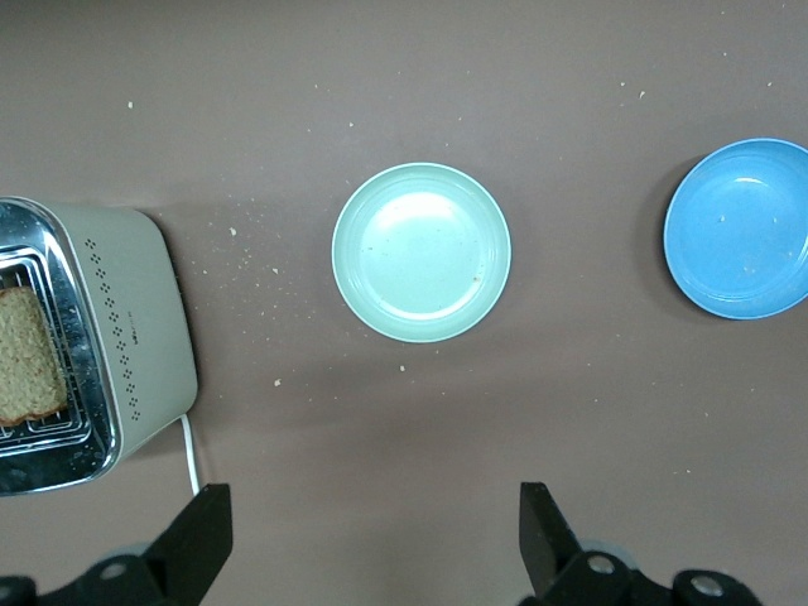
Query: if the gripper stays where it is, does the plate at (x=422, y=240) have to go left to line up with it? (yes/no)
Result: Yes
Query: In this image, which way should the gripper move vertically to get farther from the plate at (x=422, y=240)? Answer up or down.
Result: Down
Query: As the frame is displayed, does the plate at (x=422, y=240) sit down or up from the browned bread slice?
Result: Up
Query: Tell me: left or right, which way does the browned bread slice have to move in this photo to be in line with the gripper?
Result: Right
